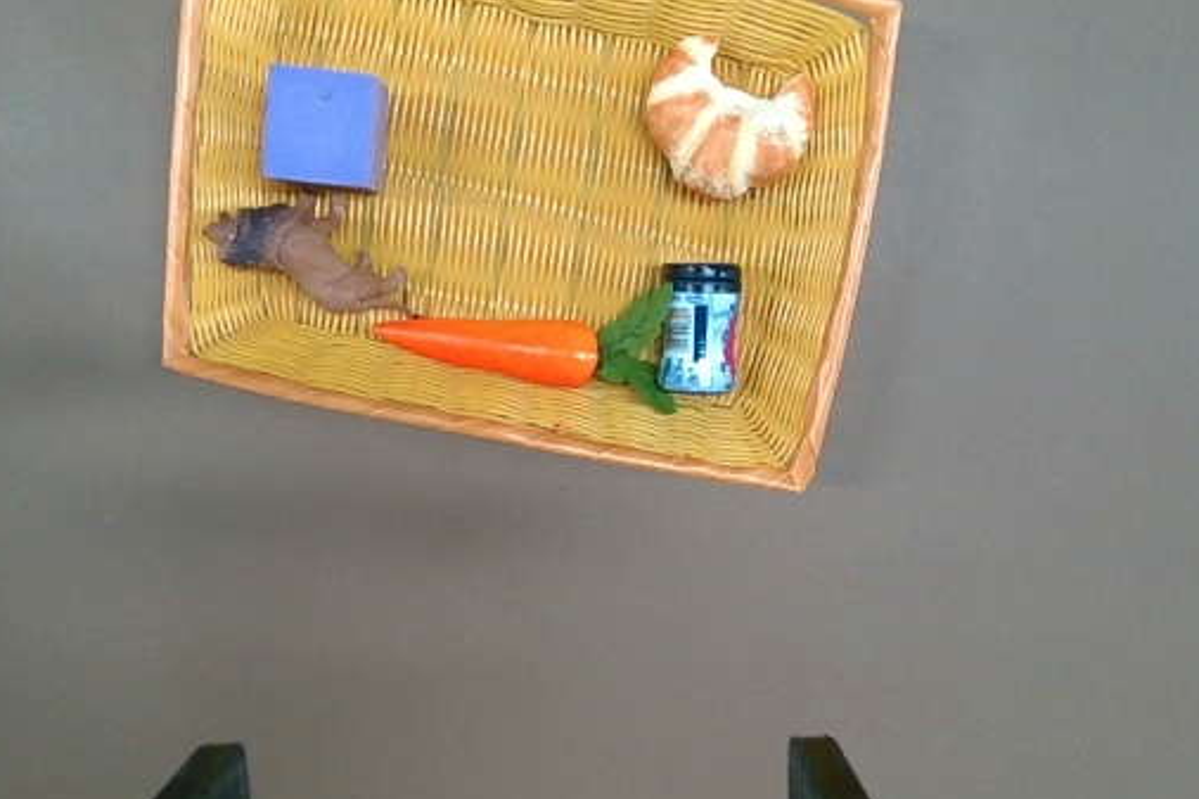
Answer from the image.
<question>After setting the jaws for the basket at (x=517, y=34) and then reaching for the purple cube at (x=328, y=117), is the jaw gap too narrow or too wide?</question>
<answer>too wide</answer>
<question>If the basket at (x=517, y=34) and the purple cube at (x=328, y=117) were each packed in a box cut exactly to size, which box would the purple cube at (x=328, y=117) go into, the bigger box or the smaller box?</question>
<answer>the smaller box</answer>
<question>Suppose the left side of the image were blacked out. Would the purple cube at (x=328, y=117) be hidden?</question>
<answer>yes</answer>
